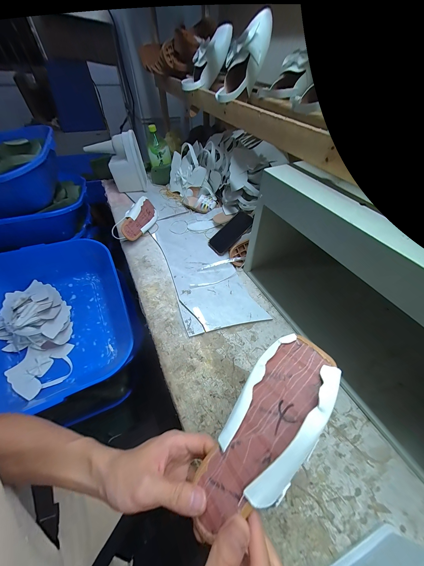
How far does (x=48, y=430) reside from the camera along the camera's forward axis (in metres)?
0.265

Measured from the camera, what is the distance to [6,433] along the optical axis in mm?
262

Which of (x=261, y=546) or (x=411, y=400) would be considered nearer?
(x=261, y=546)

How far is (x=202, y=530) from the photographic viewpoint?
186 mm

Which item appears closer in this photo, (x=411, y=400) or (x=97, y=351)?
(x=411, y=400)

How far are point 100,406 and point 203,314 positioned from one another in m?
0.697

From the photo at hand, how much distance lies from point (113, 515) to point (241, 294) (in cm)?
47.1

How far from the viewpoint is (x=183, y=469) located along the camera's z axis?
0.235 metres

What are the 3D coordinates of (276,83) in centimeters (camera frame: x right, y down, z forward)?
(14.9, -45.6, 44.6)

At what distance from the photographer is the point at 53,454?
9.74 inches

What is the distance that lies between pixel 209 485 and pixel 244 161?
28.57 inches

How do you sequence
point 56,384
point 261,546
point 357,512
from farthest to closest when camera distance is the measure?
point 56,384, point 357,512, point 261,546

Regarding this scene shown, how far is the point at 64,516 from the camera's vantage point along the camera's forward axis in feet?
0.996

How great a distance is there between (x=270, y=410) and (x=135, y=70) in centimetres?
129.9

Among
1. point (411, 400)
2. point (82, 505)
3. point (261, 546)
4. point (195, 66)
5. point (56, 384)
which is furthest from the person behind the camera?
point (56, 384)

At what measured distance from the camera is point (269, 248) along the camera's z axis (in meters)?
0.516

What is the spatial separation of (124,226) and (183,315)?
1.071 feet

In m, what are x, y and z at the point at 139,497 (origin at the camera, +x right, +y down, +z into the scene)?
(-0.070, 0.208, 0.189)

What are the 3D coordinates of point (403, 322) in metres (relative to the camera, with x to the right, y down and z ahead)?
(0.442, 0.091, 0.448)

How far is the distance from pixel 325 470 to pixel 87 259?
995mm

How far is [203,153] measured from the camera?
70.3 cm

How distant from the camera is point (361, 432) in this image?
0.339 meters

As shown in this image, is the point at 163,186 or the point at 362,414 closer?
the point at 362,414
